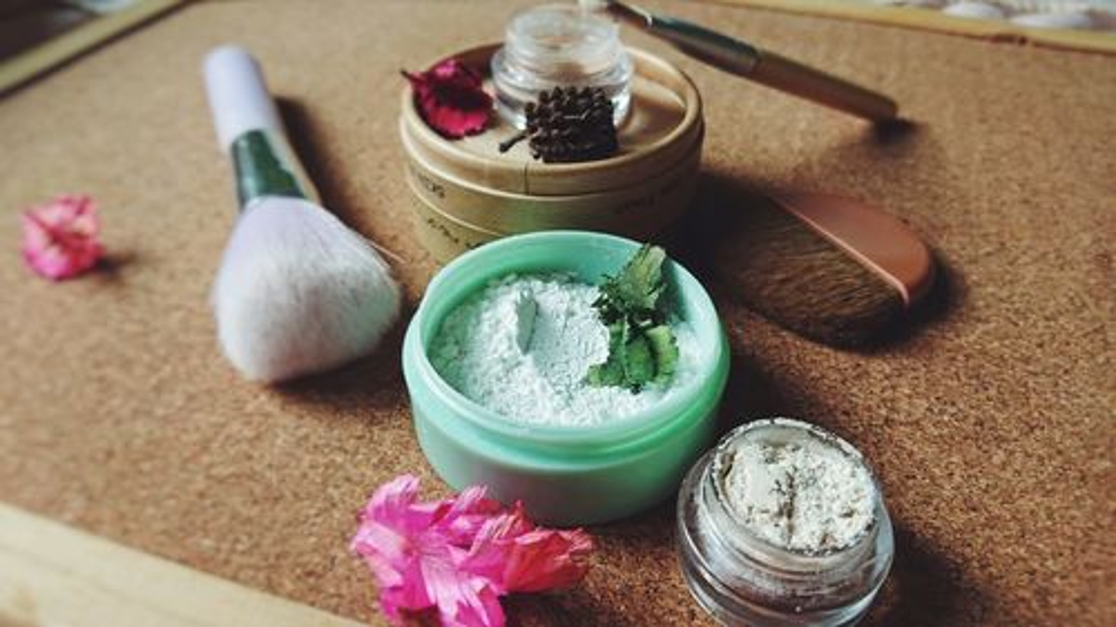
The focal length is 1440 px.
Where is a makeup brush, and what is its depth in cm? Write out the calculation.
Position in the image: (284, 248)
Edges: (226, 47), (324, 369)
Span in the image = √((324 − 226)² + (369 − 47)²) = 337 px
Real span ≈ 9.5 cm
Distance = focal length × real span / span in the image = 1440 × 9.5 / 337 = 40.6 cm
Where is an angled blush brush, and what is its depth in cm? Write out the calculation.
Position in the image: (822, 266)
Edges: (710, 237), (929, 291)
Span in the image = √((929 − 710)² + (291 − 237)²) = 226 px
Real span ≈ 6.7 cm
Distance = focal length × real span / span in the image = 1440 × 6.7 / 226 = 42.7 cm
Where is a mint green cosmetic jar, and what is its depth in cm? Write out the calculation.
Position in the image: (563, 451)
Edges: (407, 335), (701, 451)
Span in the image = √((701 − 407)² + (451 − 335)²) = 316 px
Real span ≈ 8.1 cm
Distance = focal length × real span / span in the image = 1440 × 8.1 / 316 = 36.9 cm
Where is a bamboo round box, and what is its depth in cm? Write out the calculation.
Position in the image: (556, 190)
Edges: (411, 195), (701, 143)
Span in the image = √((701 − 411)² + (195 − 143)²) = 295 px
Real span ≈ 8.6 cm
Distance = focal length × real span / span in the image = 1440 × 8.6 / 295 = 42.0 cm
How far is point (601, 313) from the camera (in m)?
0.399
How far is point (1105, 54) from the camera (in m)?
0.554
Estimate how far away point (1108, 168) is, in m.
0.490
